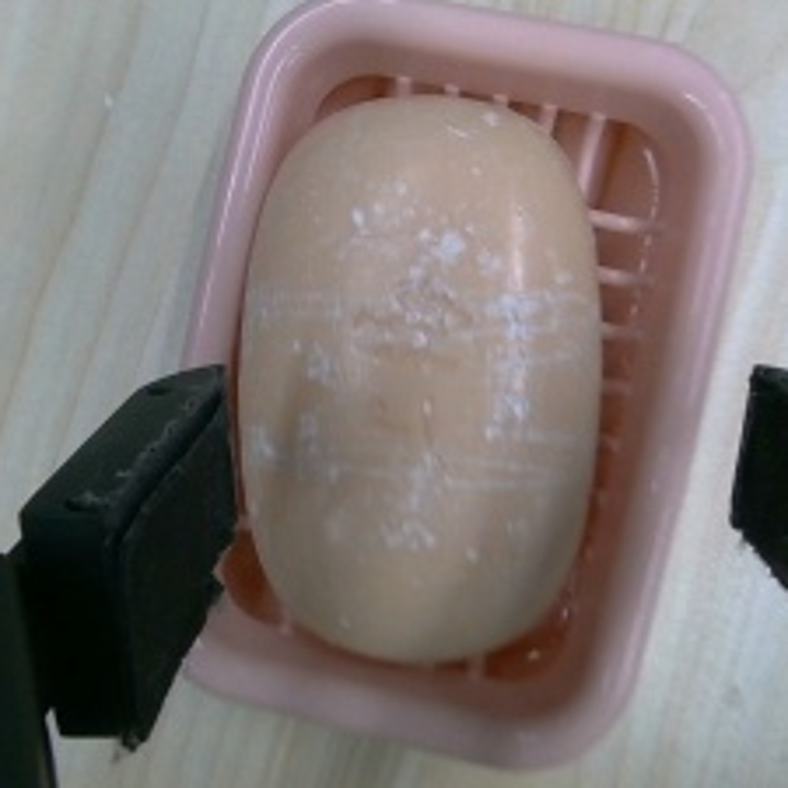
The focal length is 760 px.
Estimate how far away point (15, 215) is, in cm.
16.4
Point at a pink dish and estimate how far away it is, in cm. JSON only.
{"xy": [628, 99], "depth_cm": 12.5}
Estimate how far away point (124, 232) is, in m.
0.162
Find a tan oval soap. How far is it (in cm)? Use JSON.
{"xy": [418, 404], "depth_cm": 11.1}
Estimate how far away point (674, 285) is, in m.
0.124
